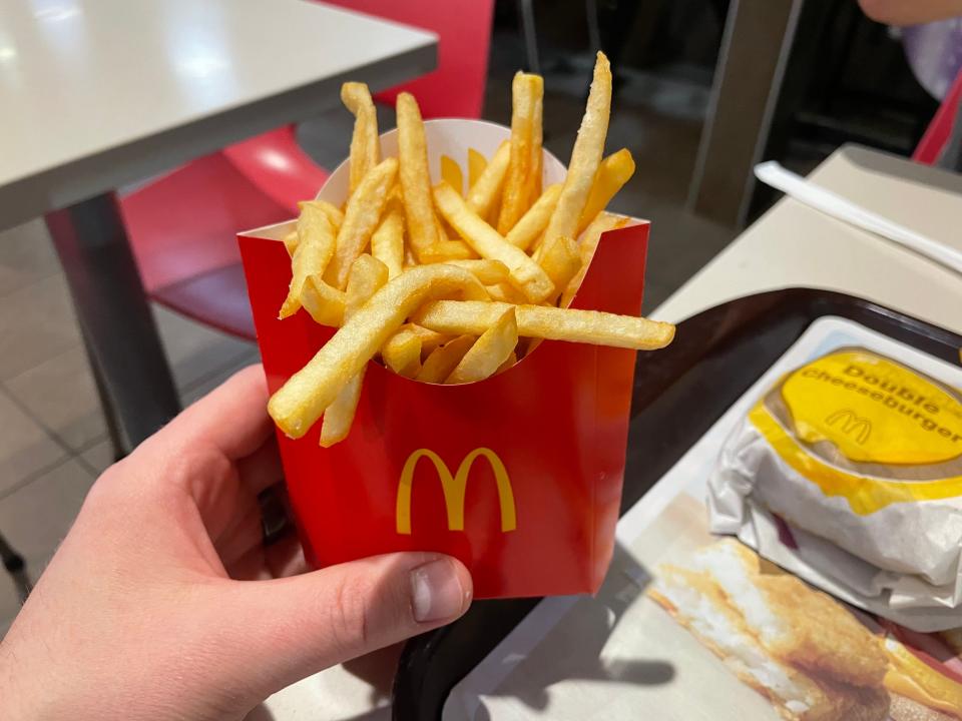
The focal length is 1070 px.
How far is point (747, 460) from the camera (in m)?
0.35
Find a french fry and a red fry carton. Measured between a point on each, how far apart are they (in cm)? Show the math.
French fry: pixel (548, 324), depth ~ 25.6 cm
Red fry carton: pixel (467, 437), depth ~ 27.3 cm
Difference in the image plane ~ 3.4 cm
Depth difference = 27.3 - 25.6 = 1.7 cm
Distance = sqrt(difference in the image plane**2 + depth difference**2) = sqrt(3.4**2 + 1.7**2) = 3.8 cm
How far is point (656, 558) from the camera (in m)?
0.35
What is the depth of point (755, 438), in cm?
34.8
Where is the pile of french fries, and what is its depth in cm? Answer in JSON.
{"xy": [452, 257], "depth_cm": 29.5}
